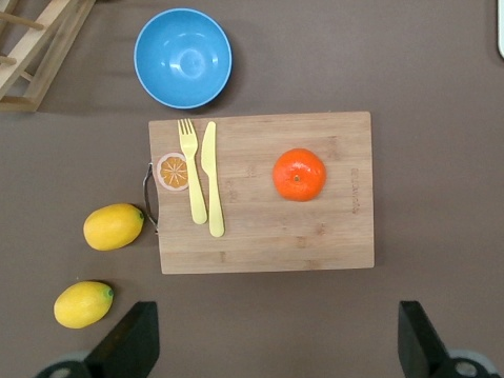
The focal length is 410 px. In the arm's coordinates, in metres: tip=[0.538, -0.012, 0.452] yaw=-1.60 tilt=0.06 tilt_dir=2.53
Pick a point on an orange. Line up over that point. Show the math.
Orange: pixel (298, 175)
Going straight down, the gripper lands at: (307, 161)
Gap right in the picture ≈ -0.012 m
Gap up in the picture ≈ -0.018 m
Picture right, in the arm's axes = (cos(yaw), sin(yaw)) = (cos(-1.60), sin(-1.60)) = (-0.029, -1.000)
Picture up, in the arm's axes = (-sin(yaw), cos(yaw)) = (1.000, -0.029)
Move = gap right · picture right + gap up · picture up = -0.012 · (-0.029, -1.000) + (-0.018) · (1.000, -0.029) = (-0.018, 0.013) m
Goal = tip + move = (0.538, -0.012) + (-0.018, 0.013) = (0.520, 0.001) m
Distance to move = √((-0.018)² + 0.013²) = 0.022 m
Lined up before moving (within 0.02 m)? 0.022 ≥ 0.02, so no
